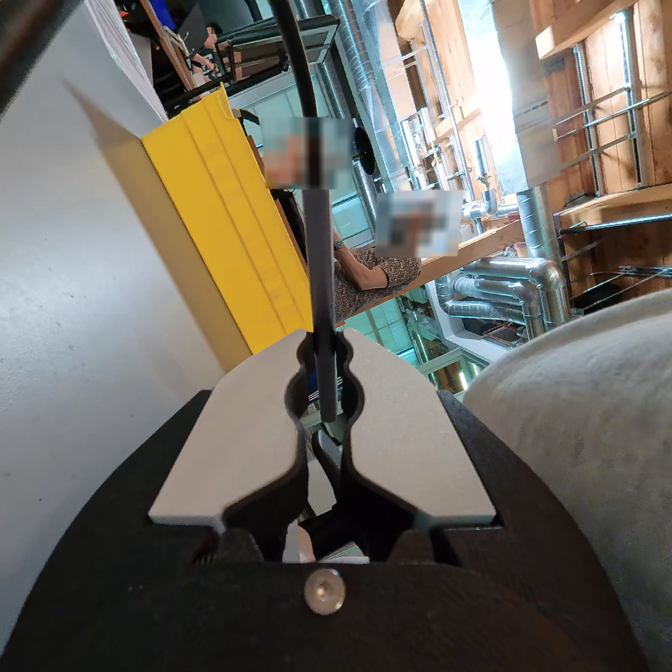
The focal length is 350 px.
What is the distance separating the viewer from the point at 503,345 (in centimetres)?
401.4

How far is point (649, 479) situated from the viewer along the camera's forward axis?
84 millimetres

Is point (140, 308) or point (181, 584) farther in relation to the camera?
point (140, 308)

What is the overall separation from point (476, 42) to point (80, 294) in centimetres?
327.8

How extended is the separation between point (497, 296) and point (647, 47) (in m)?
1.864

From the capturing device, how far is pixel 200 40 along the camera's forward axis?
130.90 inches

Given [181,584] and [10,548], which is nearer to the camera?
[181,584]

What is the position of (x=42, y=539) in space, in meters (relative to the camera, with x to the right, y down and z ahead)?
(-0.076, 0.053, 0.084)

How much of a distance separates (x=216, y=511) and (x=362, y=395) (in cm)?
4.5

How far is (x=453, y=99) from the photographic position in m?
4.285

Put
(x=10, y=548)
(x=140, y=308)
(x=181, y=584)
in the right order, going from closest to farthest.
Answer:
(x=181, y=584)
(x=10, y=548)
(x=140, y=308)

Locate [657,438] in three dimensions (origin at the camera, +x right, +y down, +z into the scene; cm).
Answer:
(8.3, 2.7, 8.9)

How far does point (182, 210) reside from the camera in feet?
1.274

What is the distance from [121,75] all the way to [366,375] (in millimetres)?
529

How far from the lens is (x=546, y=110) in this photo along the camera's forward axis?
251.2cm

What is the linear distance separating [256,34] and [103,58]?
0.794m

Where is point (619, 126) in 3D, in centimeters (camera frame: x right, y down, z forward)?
(212.0, -154.3, 272.9)

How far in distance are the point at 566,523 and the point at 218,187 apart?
414mm

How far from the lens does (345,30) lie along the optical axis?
4.800 meters

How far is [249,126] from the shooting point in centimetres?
411.4

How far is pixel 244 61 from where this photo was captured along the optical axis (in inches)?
42.54

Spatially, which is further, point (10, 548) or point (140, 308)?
point (140, 308)

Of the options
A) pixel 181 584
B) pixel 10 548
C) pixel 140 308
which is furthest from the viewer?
pixel 140 308
